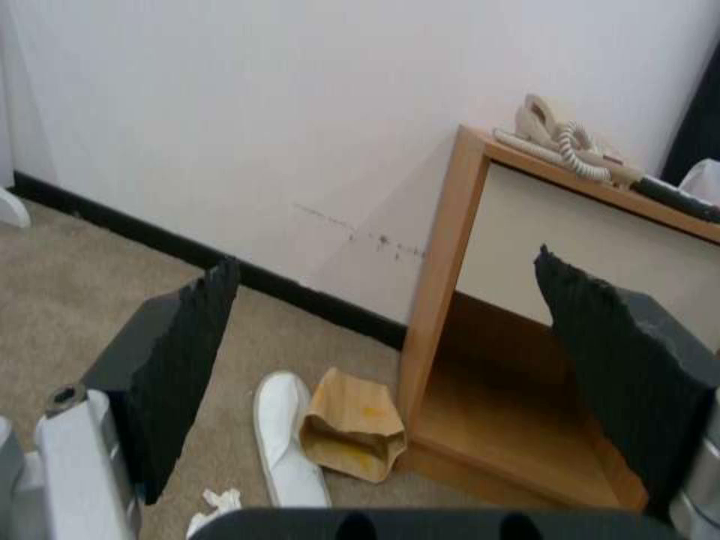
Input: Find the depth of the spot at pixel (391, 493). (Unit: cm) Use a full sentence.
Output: The spot at pixel (391, 493) has a depth from the camera of 60.2 centimeters.
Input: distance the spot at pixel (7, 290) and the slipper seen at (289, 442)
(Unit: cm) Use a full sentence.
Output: The distance of the spot at pixel (7, 290) from the slipper seen at (289, 442) is about 61.2 centimeters.
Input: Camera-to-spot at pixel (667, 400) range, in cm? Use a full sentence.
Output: In this image, the depth of the spot at pixel (667, 400) is roughly 7.8 centimeters.
